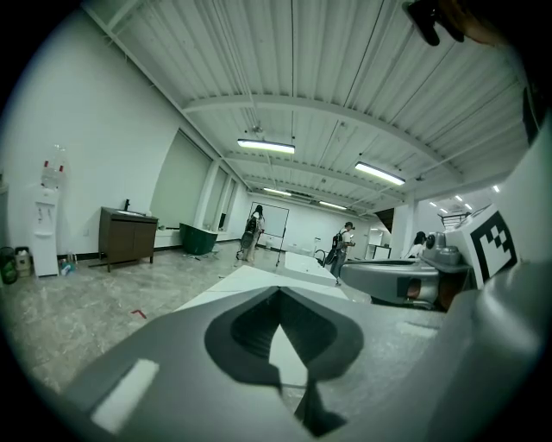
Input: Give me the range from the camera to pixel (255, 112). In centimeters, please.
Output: 161 centimeters, roughly.
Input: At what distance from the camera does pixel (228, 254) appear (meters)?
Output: I'd estimate 3.52 meters.
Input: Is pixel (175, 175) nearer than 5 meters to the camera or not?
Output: Yes.
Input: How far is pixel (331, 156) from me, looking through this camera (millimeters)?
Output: Its depth is about 2602 millimeters.
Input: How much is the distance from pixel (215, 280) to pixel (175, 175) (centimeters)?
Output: Around 233 centimeters, point to point.
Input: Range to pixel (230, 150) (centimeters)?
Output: It's about 328 centimeters away.
